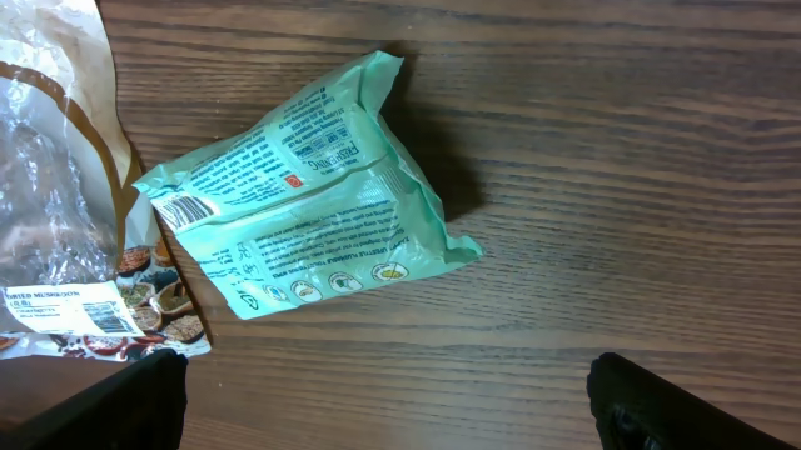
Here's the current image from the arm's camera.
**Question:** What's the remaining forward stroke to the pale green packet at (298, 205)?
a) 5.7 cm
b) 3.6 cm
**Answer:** a)

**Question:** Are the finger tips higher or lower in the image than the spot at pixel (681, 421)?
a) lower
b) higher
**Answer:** b)

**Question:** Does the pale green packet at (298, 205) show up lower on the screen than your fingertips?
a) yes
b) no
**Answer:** b)

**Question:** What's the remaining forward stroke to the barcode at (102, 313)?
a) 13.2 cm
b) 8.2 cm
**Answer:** b)

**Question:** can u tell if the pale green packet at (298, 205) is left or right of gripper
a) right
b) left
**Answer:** b)

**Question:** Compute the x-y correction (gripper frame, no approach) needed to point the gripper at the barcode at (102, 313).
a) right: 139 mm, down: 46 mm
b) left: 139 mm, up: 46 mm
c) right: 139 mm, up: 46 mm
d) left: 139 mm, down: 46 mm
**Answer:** d)

